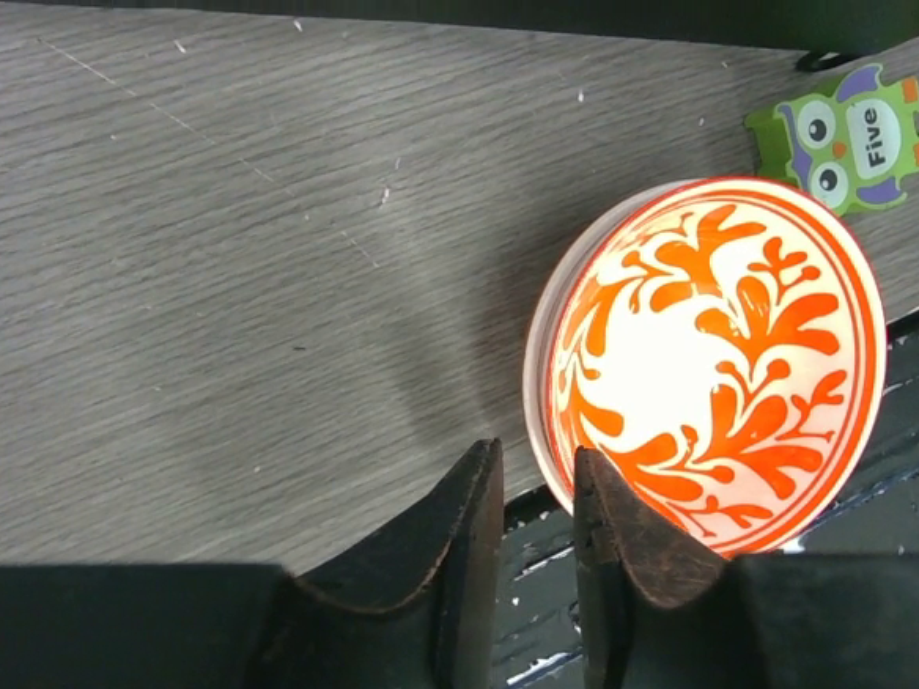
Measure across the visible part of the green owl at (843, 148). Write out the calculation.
Actual size ≈ 4.8 cm
Endpoints: (827, 85), (859, 208)
Size in pixels = √((859 − 827)² + (208 − 85)²) = 127 px
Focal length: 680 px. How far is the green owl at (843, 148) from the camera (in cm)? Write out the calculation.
Distance from the camera = focal length × actual size / size in pixels = 680 × 4.8 / 127 = 25.7 cm
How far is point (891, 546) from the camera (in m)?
0.31
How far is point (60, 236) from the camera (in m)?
0.20
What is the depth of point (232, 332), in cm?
21.5
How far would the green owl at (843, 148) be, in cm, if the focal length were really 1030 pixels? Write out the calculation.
Distance from the camera = focal length × actual size / size in pixels = 1030 × 4.8 / 127 = 38.9 cm
